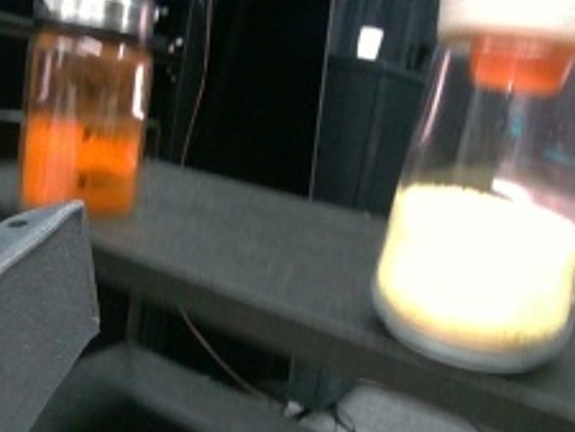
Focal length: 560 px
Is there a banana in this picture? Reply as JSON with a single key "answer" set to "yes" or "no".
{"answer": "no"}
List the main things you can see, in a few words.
Orange-filled jar, container of pale yellow contents, dark shelf, cables, grey gripper part
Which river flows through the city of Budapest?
The Danube flows through Budapest.
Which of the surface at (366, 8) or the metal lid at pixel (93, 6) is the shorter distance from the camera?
The metal lid at pixel (93, 6)
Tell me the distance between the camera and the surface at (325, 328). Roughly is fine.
About 0.2 m
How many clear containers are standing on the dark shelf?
There are two clear containers on the shelf.
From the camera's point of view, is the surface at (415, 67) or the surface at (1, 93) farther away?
The surface at (415, 67)
